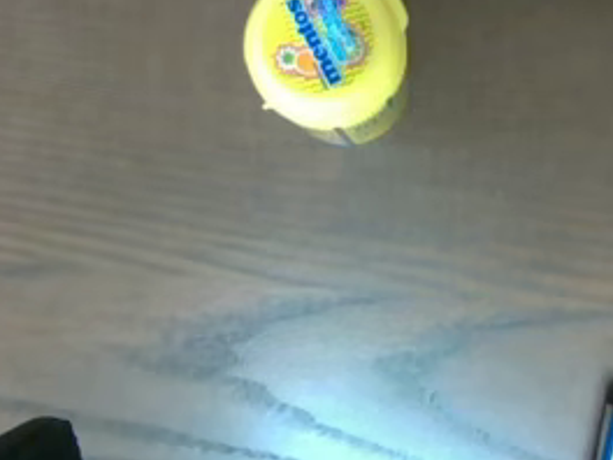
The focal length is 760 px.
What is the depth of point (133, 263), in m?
0.345
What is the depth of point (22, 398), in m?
0.343
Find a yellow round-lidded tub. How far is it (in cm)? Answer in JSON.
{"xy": [326, 29], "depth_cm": 25.5}
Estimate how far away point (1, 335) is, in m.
0.344
